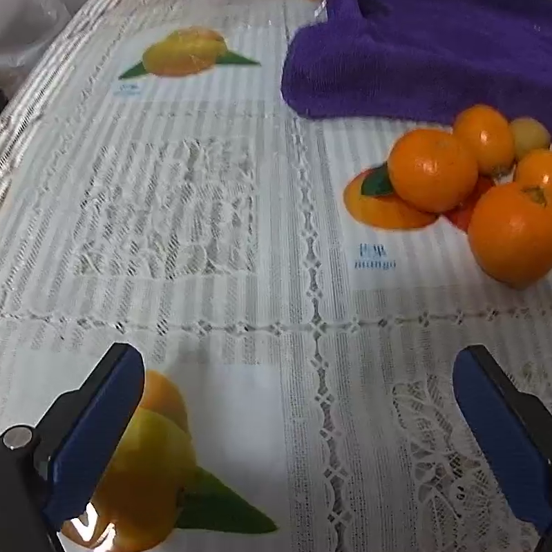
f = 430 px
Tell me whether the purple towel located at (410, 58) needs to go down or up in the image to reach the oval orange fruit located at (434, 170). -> Down.
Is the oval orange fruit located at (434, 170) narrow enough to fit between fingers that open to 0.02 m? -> No.
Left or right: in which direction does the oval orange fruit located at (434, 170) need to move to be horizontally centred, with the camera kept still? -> Left.
